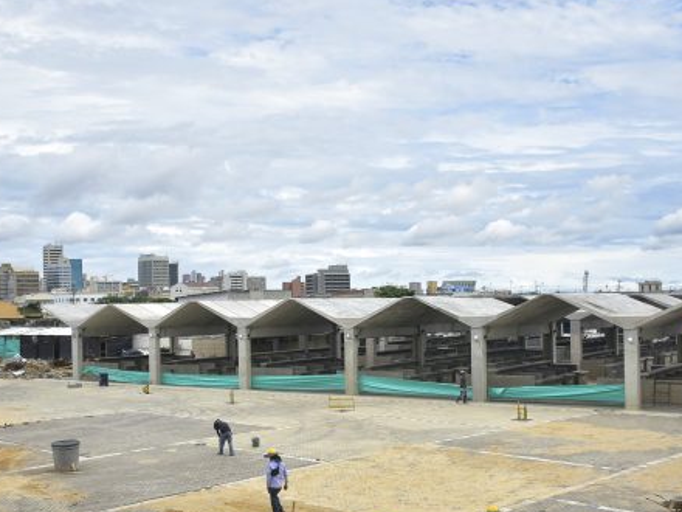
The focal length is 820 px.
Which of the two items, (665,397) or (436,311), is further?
(436,311)

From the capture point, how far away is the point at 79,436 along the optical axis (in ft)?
94.9

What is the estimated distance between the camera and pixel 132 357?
205 ft

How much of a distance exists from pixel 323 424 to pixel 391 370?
15115 millimetres

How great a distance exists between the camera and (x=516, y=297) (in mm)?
57167

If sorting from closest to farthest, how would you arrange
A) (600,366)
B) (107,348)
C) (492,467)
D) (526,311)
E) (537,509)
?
1. (537,509)
2. (492,467)
3. (526,311)
4. (600,366)
5. (107,348)

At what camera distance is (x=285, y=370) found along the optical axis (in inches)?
1837

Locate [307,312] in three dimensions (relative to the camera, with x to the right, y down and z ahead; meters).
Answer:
(-1.90, 3.25, 46.33)

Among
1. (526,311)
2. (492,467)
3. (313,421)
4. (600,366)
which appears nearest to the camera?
(492,467)

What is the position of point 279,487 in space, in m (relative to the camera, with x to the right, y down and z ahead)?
(-1.29, 4.88, 16.90)

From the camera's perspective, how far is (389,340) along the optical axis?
2657 inches

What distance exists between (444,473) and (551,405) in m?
15.5

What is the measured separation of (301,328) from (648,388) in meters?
21.0

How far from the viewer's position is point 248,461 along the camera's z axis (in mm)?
23521

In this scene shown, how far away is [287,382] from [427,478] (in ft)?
77.8

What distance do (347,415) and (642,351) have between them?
3523 cm

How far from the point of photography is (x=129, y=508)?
1814 cm

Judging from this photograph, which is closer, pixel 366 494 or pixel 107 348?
pixel 366 494

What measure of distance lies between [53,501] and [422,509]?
8682 millimetres

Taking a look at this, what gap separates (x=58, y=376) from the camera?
186 ft

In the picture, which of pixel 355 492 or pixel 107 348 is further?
pixel 107 348

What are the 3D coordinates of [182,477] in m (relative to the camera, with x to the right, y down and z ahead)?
(-4.25, 5.92, 21.46)

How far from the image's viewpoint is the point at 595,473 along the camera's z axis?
21.0 meters
